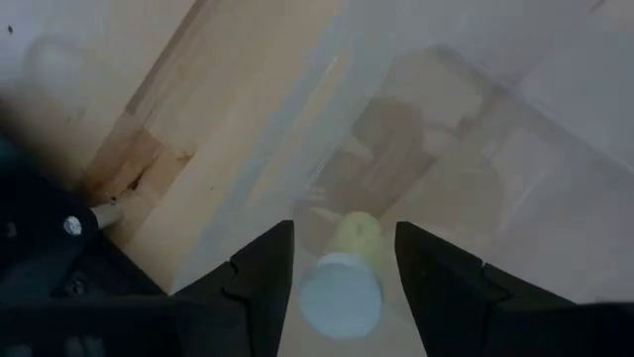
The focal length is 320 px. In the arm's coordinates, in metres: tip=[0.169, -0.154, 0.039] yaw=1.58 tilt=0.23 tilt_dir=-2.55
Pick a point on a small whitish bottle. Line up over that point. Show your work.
Small whitish bottle: at (345, 273)
Going straight down, the gripper lands at: (349, 237)
Offset right in the picture ~ 0.000 m
Offset up in the picture ~ -0.004 m
Picture right, in the arm's axes = (cos(yaw), sin(yaw)) = (cos(1.58), sin(1.58)) = (-0.009, 1.000)
Picture up, in the arm's axes = (-sin(yaw), cos(yaw)) = (-1.000, -0.009)
Move = offset right * picture right + offset up * picture up = 0.000 * (-0.009, 1.000) + (-0.004) * (-1.000, -0.009) = (0.004, 0.000) m
Target = tip + move = (0.169, -0.154) + (0.004, 0.000) = (0.173, -0.154) m
Length of the move = sqrt(0.004**2 + 0.000**2) = 0.004 m
Lined up before the move (within 0.02 m)? 0.004 < 0.02, so yes
